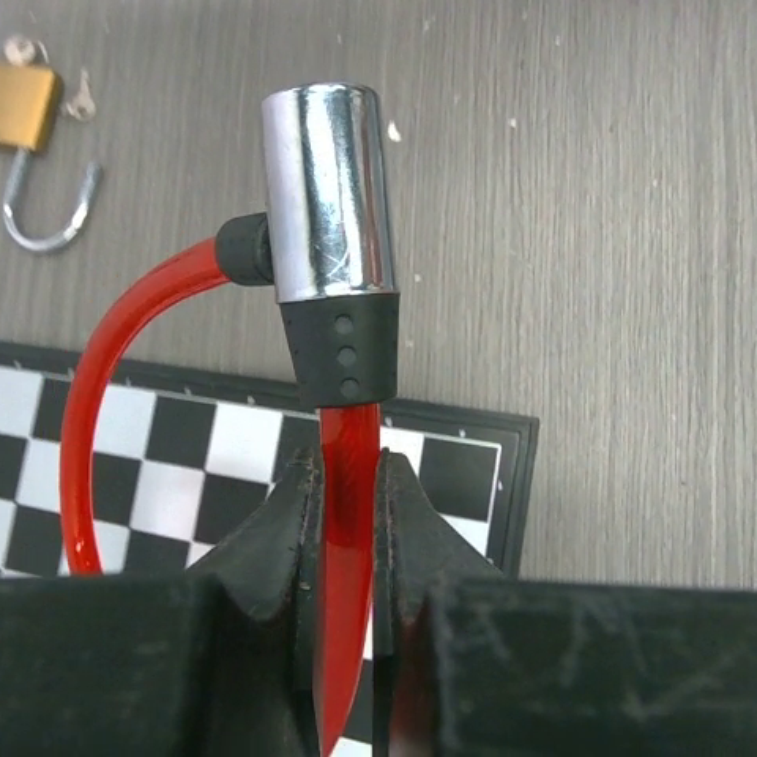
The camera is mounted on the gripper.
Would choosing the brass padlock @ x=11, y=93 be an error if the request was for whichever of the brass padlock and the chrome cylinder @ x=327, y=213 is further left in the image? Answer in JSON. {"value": "no"}
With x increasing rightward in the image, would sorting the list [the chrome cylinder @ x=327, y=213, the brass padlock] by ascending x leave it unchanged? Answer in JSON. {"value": "no"}
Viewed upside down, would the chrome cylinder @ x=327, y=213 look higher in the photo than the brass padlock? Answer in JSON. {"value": "yes"}
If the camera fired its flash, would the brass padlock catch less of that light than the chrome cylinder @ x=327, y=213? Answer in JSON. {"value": "yes"}
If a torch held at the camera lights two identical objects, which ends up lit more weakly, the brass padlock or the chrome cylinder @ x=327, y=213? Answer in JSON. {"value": "the brass padlock"}
